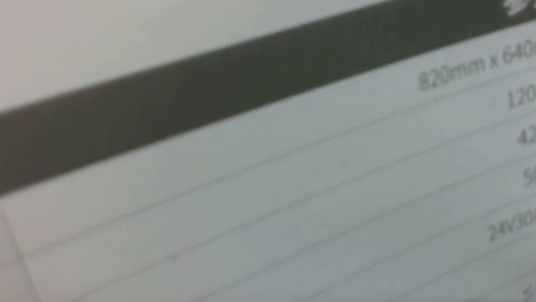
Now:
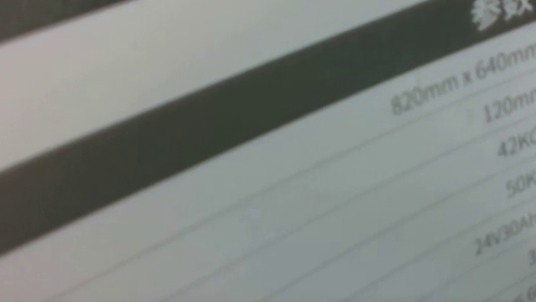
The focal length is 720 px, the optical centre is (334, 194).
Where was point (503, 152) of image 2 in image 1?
[523, 140]
